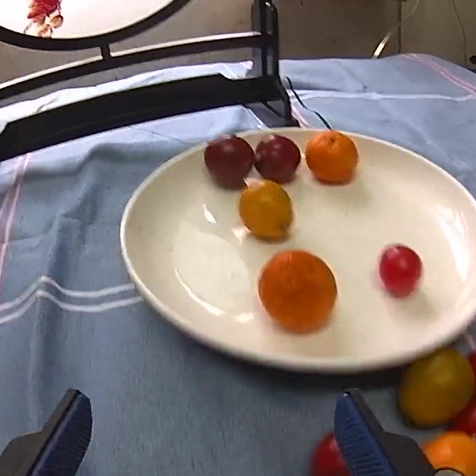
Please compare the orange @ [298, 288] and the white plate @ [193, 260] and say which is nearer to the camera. the orange
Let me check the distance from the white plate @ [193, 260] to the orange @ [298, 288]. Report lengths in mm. 92 mm
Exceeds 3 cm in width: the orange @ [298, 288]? yes
